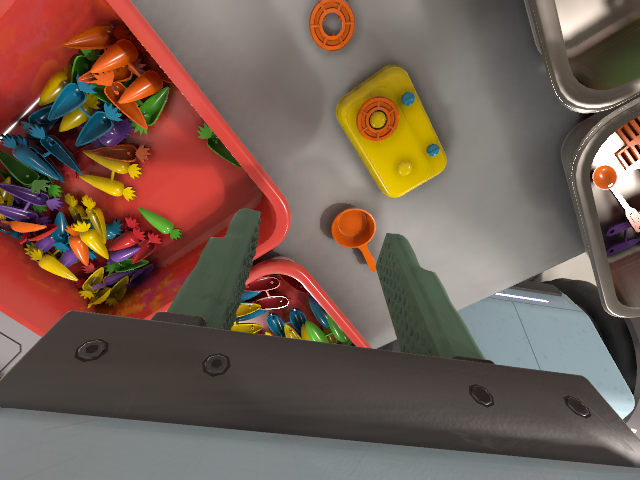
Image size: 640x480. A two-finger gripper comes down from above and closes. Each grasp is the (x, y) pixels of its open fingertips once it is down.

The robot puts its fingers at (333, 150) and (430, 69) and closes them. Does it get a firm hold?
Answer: Yes

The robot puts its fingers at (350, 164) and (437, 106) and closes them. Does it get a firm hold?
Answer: Yes

